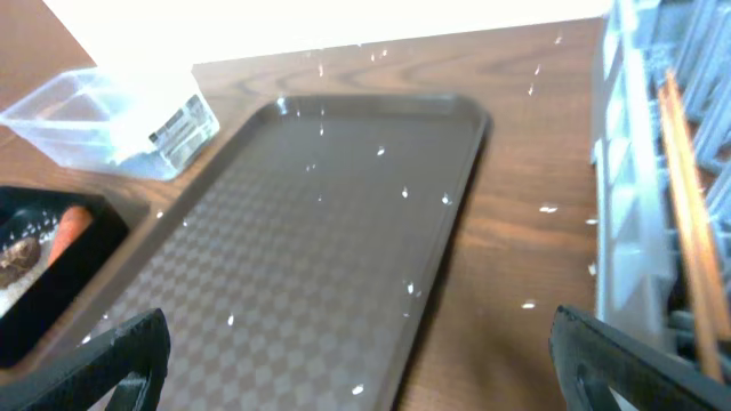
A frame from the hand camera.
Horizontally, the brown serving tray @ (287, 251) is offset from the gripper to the left.
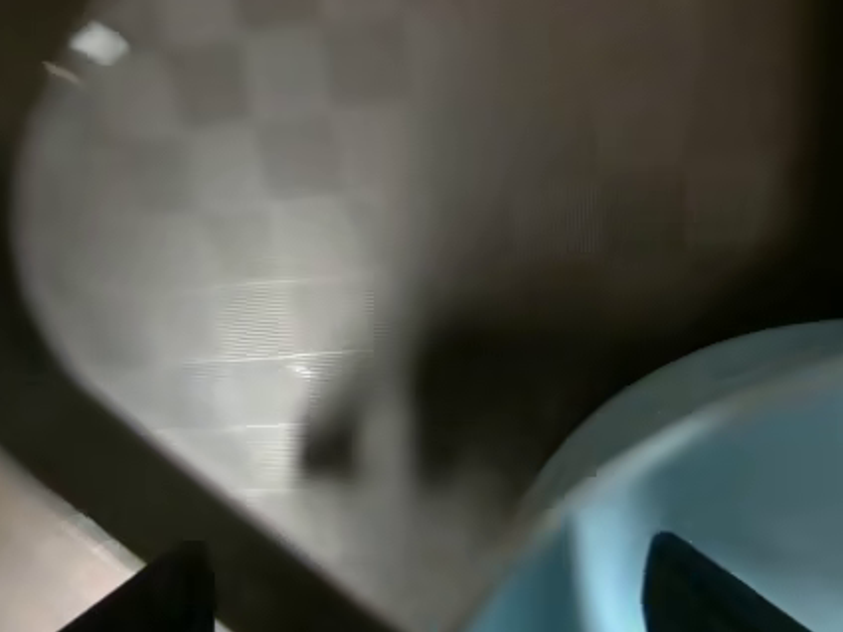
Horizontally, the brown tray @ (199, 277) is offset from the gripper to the left.
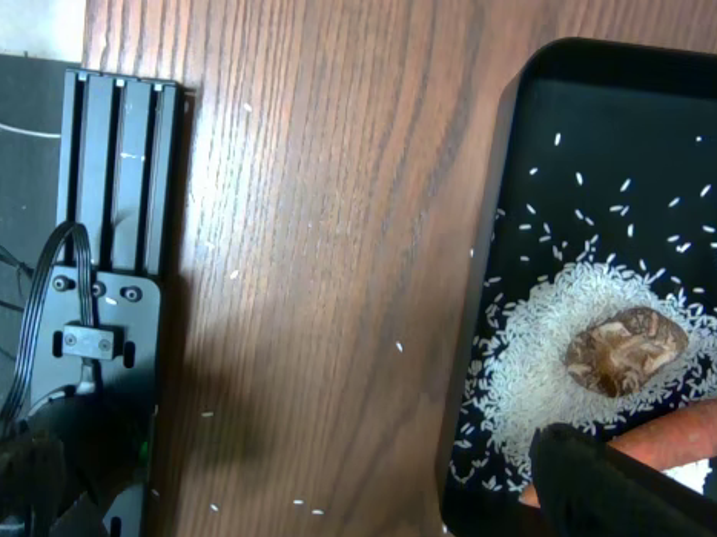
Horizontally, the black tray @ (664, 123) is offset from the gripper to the right.
